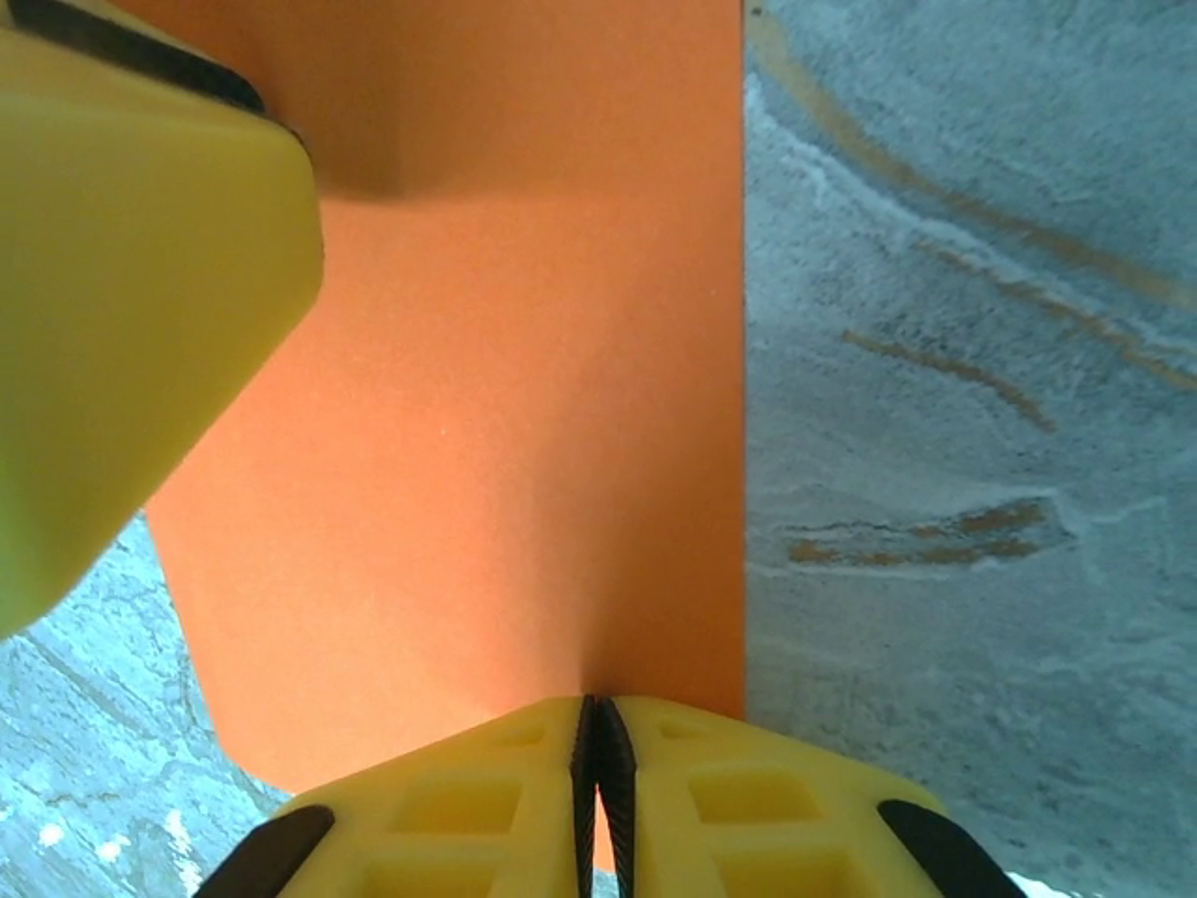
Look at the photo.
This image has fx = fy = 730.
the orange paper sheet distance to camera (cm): 8.4
